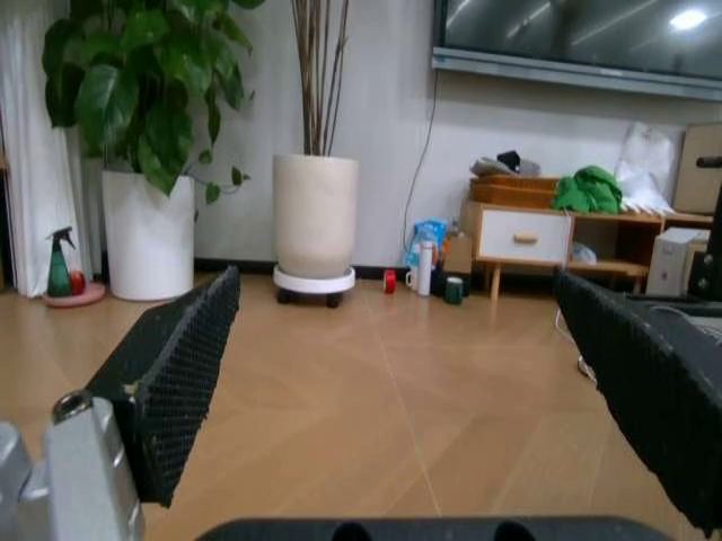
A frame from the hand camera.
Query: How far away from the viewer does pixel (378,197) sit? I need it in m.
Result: Approximately 2.10 m.
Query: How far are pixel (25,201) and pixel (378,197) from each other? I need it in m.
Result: Approximately 1.60 m.
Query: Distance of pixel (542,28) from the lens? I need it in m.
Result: Approximately 1.94 m.
